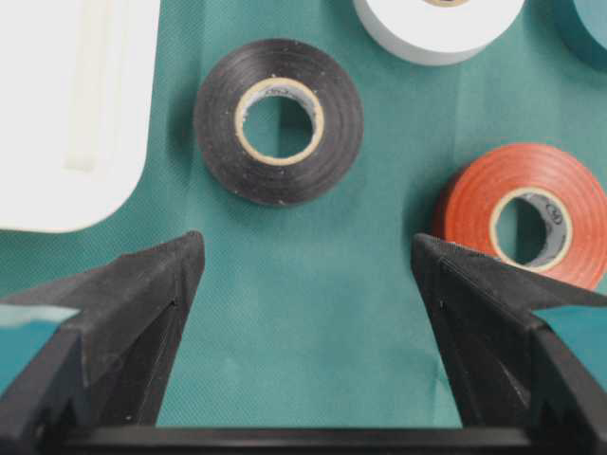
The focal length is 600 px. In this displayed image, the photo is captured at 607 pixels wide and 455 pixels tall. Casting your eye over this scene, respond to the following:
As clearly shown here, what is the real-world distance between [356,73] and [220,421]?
0.537 ft

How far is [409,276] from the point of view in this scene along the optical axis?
0.268m

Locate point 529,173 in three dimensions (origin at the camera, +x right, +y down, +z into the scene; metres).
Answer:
(0.101, -0.021, 0.257)

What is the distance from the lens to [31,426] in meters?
0.087

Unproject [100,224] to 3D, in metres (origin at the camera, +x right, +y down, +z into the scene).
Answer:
(-0.082, 0.001, 0.256)

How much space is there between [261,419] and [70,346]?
18.0 centimetres

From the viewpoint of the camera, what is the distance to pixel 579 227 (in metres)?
0.258

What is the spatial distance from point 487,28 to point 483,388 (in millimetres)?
182

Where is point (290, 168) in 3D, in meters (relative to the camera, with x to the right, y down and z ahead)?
(-0.001, -0.022, 0.248)

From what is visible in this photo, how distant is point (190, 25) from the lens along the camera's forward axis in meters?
0.266

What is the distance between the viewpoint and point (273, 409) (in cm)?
25.8

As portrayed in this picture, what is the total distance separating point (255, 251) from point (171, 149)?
0.188 feet

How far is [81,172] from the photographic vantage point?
25.5cm

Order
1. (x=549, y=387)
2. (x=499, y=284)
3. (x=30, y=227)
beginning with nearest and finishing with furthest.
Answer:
(x=549, y=387), (x=499, y=284), (x=30, y=227)

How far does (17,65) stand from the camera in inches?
10.06

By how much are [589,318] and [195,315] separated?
0.186 metres

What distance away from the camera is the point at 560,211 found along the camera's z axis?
259 mm

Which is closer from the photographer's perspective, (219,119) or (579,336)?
(579,336)

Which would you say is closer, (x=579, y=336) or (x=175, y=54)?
(x=579, y=336)

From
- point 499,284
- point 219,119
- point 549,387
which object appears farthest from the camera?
point 219,119

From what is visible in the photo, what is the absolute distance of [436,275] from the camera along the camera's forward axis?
0.142m

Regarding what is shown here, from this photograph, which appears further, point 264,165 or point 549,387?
point 264,165

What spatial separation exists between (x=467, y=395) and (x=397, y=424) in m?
0.145
